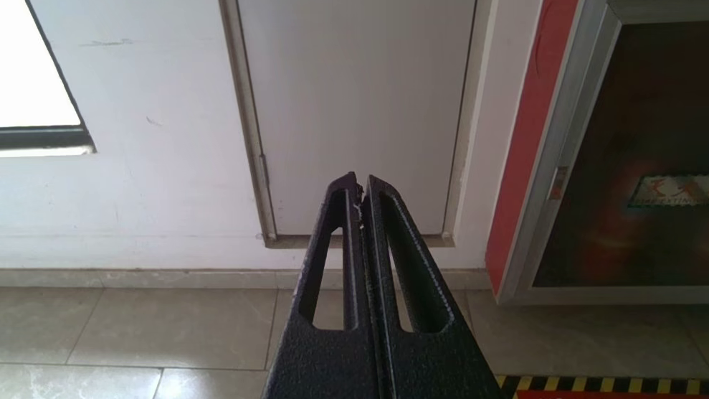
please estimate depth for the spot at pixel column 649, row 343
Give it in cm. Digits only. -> 133
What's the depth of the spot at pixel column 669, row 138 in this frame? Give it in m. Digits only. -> 0.94
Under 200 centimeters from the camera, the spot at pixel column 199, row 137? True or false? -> True.
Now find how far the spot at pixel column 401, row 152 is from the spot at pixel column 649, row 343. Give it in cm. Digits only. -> 87
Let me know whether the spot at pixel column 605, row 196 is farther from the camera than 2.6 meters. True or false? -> False.
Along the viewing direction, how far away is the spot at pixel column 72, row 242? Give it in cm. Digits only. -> 140
